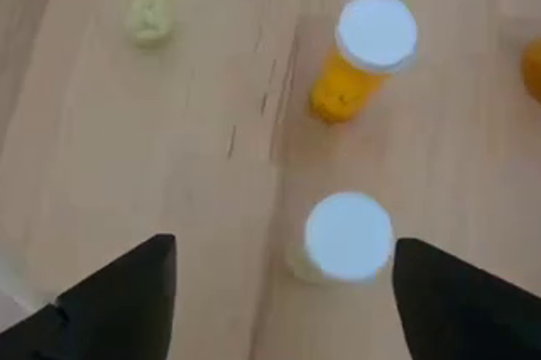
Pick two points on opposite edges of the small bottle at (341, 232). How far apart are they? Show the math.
Actual span ≈ 2.6 cm
Edges: (341, 193), (341, 283)
Span in the image = 283 - 193 = 90 px
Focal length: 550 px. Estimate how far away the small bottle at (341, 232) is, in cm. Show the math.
Distance = focal length × actual span / span in the image = 550 × 2.6 / 90 = 15.9 cm
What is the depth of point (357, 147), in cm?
22.8
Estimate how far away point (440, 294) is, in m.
0.086
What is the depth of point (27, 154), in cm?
21.4
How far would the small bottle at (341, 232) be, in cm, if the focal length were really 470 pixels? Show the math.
Distance = focal length × actual span / span in the image = 470 × 2.6 / 90 = 13.6 cm
